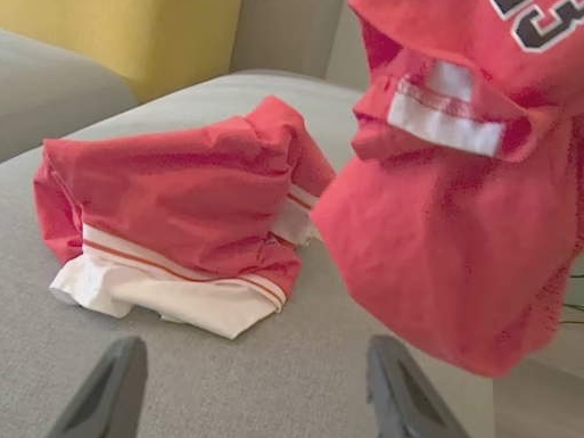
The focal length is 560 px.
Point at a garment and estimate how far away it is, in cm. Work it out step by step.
Pixel: (170, 208)
Opposite edges: (173, 132), (212, 331)
Apparent span = √((212 - 173)² + (331 - 132)²) = 203 px
Actual span ≈ 13.0 cm
Distance from the camera = focal length · actual span / apparent span = 560 · 13.0 / 203 = 35.9 cm
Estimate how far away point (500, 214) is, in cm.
21.5
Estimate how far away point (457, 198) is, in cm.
22.0
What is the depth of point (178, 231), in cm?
37.6
